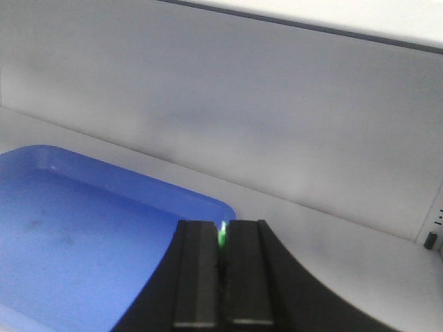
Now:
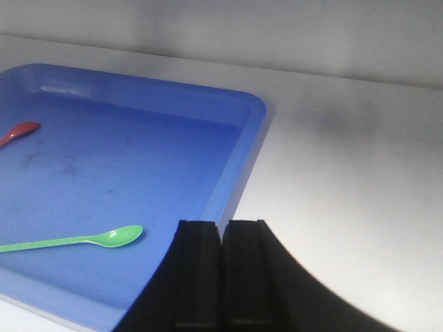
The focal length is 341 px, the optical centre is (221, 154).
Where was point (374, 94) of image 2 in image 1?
[320, 221]
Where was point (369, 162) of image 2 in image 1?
hidden
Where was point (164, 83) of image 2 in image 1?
[158, 181]
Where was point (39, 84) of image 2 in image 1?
[48, 163]
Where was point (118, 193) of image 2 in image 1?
[106, 266]
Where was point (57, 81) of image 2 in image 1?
[66, 163]
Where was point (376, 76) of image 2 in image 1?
[323, 207]
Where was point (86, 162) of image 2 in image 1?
[81, 236]
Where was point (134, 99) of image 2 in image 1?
[129, 190]
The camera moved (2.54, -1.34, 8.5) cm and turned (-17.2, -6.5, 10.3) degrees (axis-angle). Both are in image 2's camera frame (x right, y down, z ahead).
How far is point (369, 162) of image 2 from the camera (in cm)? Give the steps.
Same point in image 1: hidden, so can't triangulate
Estimated depth ~ 31.8 cm
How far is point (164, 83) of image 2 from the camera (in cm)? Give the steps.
Same point in image 1: (158, 181)
Lens distortion: small
Corrected for the turn = (158, 181) rotated by (17.2, 6.5, -10.3) degrees = (193, 86)
Shift in x = 193 - 164 = 29 px
Pixels from centre = 193 - 221 = -28 px
Depth = (focal length * move right - pixels from centre * move ahead) / shift = (341 * 2.54 - (-28) * 8.5) / 29 = (866.14 - (-238)) / 29 = 1104.14 / 29 = 38.1 cm
